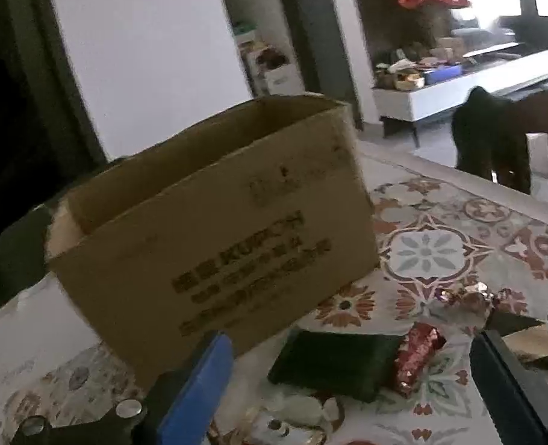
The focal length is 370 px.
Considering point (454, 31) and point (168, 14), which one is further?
point (454, 31)

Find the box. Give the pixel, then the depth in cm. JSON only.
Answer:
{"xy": [217, 244], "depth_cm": 24.2}

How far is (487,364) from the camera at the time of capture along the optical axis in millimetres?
87

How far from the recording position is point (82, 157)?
1333mm

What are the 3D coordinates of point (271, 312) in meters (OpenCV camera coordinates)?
(-0.003, 0.070, 0.284)

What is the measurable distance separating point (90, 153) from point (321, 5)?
7.513ft

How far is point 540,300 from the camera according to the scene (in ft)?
0.716

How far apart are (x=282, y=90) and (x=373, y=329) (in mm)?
3519

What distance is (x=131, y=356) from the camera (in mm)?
242

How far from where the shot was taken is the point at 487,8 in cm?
243.1

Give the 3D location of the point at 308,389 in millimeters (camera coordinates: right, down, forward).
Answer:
(20, 113, 233)

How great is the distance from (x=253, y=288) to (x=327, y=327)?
6.8 centimetres

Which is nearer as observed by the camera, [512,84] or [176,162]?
[176,162]

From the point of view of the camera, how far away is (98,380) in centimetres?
31.9

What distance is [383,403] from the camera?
208 millimetres

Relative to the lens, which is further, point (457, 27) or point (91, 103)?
point (457, 27)

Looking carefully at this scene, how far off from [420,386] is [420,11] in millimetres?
2746

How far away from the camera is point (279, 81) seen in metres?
3.462
